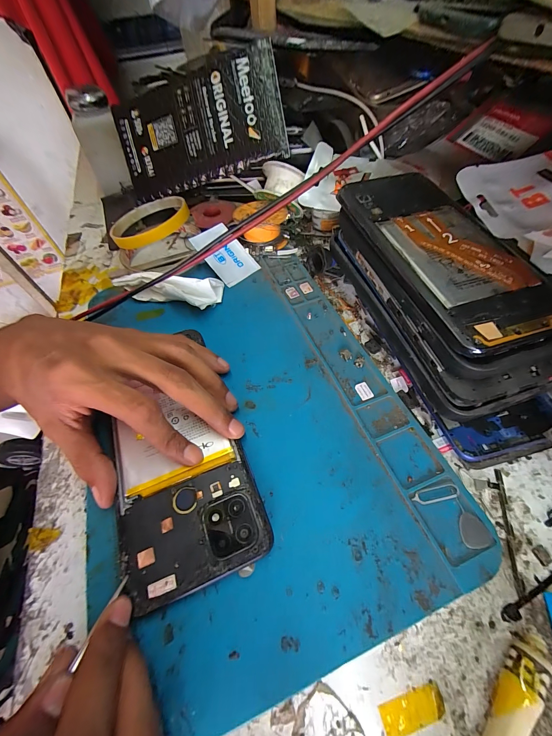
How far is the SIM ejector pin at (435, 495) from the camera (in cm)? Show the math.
Opposite edges: (411, 499), (458, 490)
Real span ≈ 2.6 cm
Apparent span = sqrt((458 - 411)^2 + (499 - 490)^2) = 48 px
Focal length ≈ 280 px
Depth = focal length * real span / apparent span = 280 * 2.6 / 48 = 15.2 cm
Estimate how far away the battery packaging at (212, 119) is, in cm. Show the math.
Opposite edges: (121, 146), (280, 97)
Real span ≈ 17.1 cm
Apparent span = sqrt((280 - 121)^2 + (146 - 97)^2) = 166 px
Depth = focal length * real span / apparent span = 280 * 17.1 / 166 = 28.8 cm
